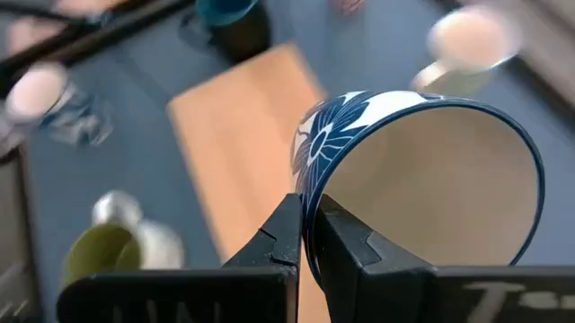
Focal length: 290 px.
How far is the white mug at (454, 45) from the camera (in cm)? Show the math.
Physical size ~ 8.9 cm
Edges: (435, 24), (486, 80)
Apparent size = sqrt((486 - 435)**2 + (80 - 24)**2) = 76 px
Distance from the camera = focal length * physical size / apparent size = 290 * 8.9 / 76 = 34.0 cm
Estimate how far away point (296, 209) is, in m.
0.090
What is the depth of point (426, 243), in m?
0.133
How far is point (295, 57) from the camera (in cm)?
42.8
